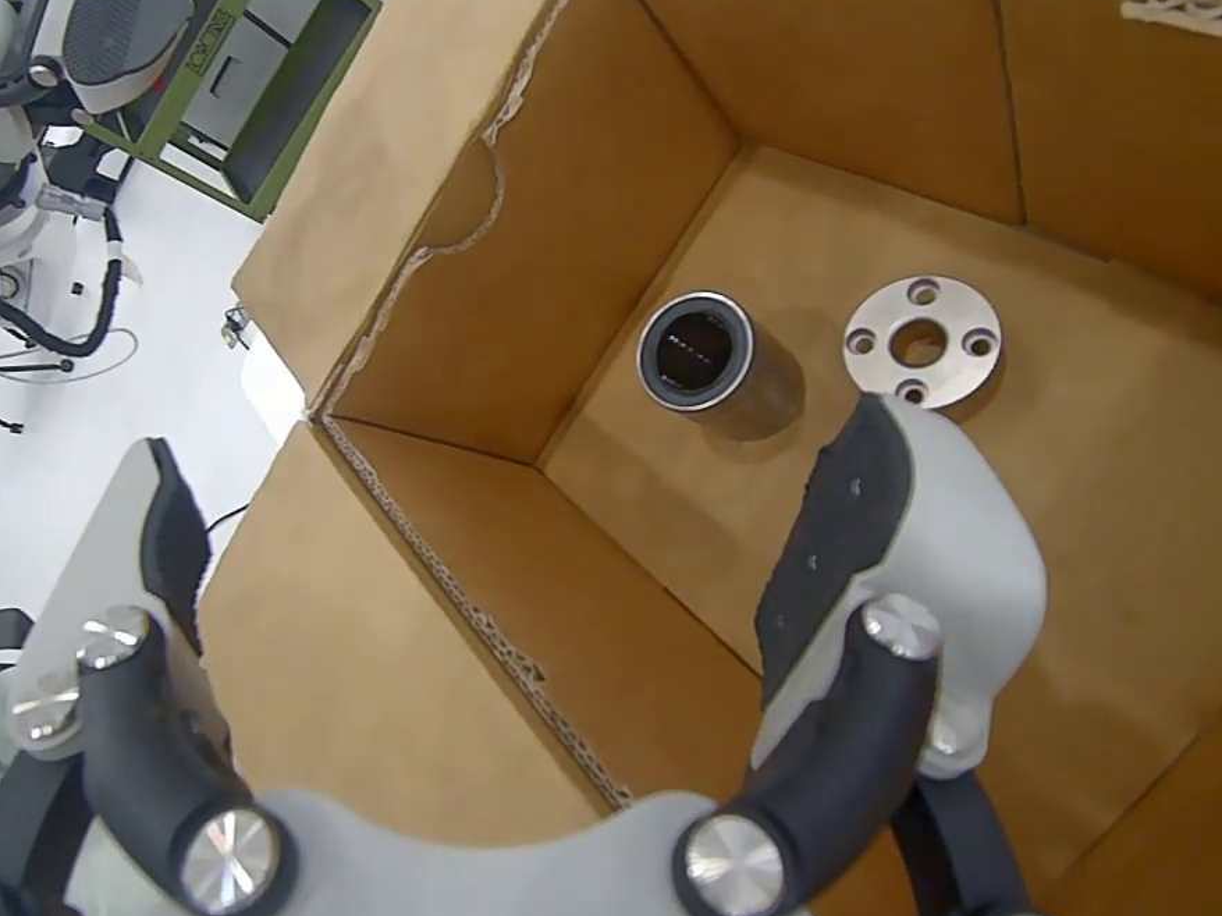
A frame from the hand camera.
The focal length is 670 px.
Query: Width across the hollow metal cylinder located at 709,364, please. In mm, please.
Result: 48
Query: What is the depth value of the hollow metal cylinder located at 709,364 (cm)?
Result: 29.2
